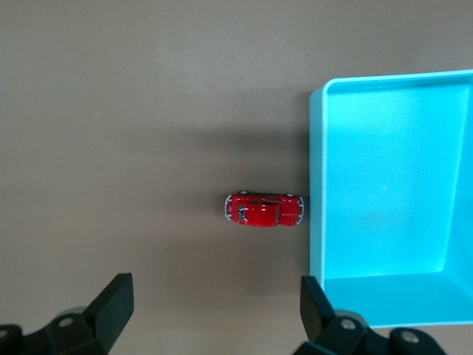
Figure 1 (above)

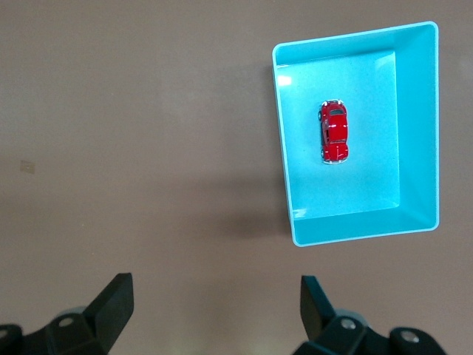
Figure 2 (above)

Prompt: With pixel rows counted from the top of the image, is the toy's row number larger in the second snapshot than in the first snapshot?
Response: No

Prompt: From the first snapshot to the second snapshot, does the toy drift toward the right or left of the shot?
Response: Right

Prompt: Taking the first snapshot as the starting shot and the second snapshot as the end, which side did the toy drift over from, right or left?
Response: Left

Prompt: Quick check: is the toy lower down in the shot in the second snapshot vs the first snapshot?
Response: No

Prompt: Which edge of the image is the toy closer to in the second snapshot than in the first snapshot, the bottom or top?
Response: Top

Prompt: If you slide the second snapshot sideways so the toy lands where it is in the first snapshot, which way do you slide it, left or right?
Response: Left

